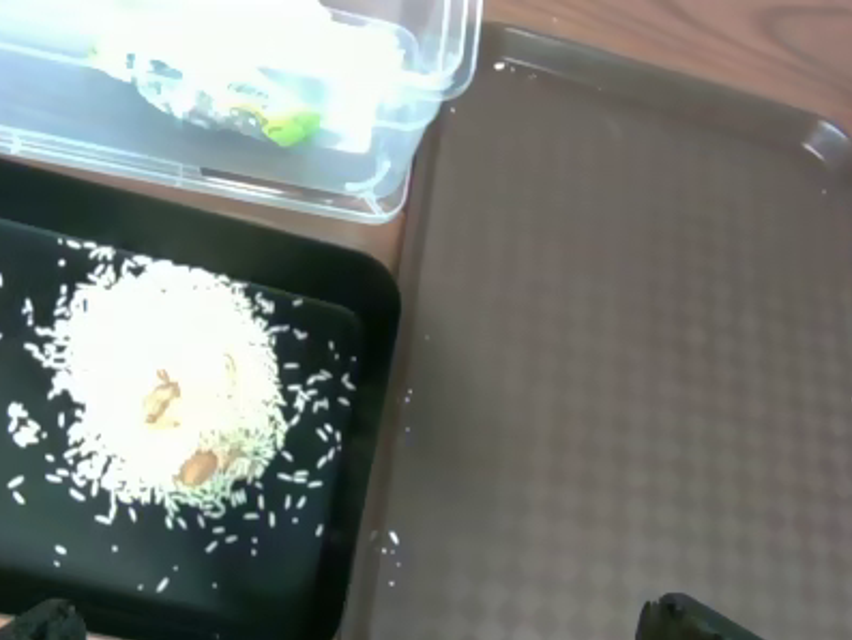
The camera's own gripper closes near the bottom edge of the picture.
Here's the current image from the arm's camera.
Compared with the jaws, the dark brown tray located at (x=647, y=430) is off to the right.
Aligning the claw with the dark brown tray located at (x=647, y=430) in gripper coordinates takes 6.0 inches to the right and 4.4 inches down.
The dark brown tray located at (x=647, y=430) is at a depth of 14.6 inches.
